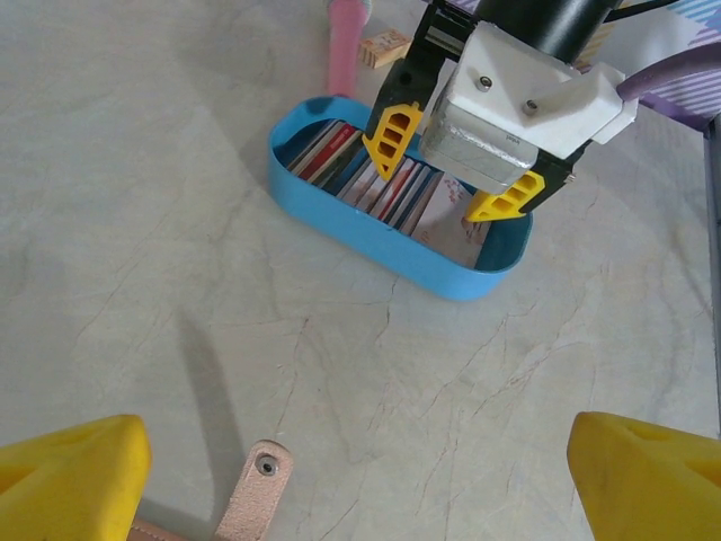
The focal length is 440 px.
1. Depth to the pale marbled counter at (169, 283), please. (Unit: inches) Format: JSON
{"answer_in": 10.7}
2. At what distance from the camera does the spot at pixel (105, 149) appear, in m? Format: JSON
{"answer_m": 0.318}
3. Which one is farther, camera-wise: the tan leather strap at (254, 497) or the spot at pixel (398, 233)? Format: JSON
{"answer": "spot at pixel (398, 233)"}
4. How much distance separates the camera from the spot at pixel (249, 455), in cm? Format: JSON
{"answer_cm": 20.9}
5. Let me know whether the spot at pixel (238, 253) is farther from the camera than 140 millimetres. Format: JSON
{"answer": true}
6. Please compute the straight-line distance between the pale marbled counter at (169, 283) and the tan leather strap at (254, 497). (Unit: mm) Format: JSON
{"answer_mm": 135}
